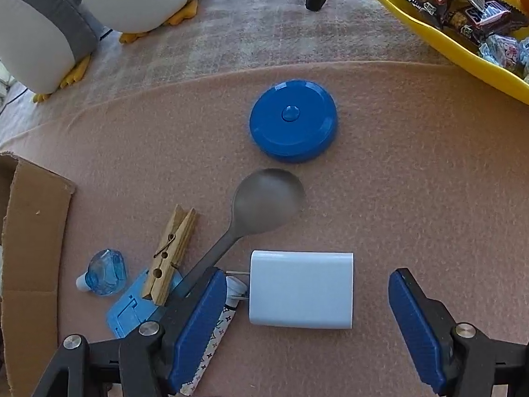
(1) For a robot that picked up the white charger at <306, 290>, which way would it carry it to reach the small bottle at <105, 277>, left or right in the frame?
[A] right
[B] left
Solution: [B] left
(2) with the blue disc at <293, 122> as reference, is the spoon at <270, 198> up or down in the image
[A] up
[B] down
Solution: [B] down
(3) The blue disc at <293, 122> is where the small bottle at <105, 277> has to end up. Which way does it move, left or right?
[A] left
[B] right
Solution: [B] right
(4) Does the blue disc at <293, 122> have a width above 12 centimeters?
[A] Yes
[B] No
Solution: [B] No
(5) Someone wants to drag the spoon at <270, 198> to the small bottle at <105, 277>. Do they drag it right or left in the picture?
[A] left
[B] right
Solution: [A] left
